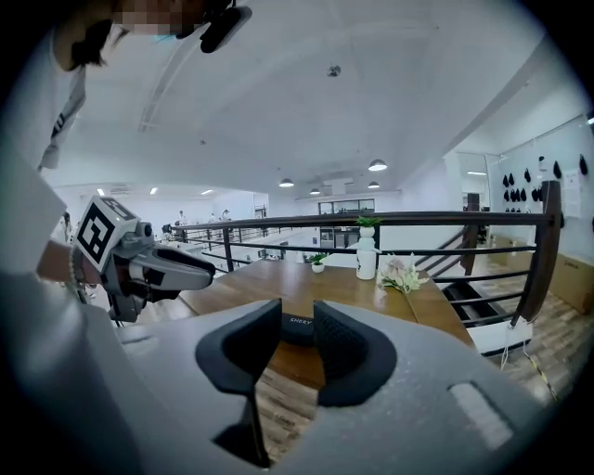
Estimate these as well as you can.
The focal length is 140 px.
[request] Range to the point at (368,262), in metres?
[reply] That's 0.53 m.
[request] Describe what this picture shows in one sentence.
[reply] A fisheye view past a gripper's dark jaws shows a wooden table with small plants, a white vase-like container and flowers beside a dark railing, with another gripper bearing a black and white marker on the left.
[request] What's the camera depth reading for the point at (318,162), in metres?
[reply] About 4.49 m from the camera.
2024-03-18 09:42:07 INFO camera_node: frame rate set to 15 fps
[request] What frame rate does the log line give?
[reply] 15 fps
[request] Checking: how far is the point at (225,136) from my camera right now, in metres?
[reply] About 2.87 m from the camera.
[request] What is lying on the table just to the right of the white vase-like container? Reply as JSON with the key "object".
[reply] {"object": "flowers"}
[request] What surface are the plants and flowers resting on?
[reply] They are on a brown wooden table.
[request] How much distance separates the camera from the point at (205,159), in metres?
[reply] The camera is 2.91 m from the point at (205,159).
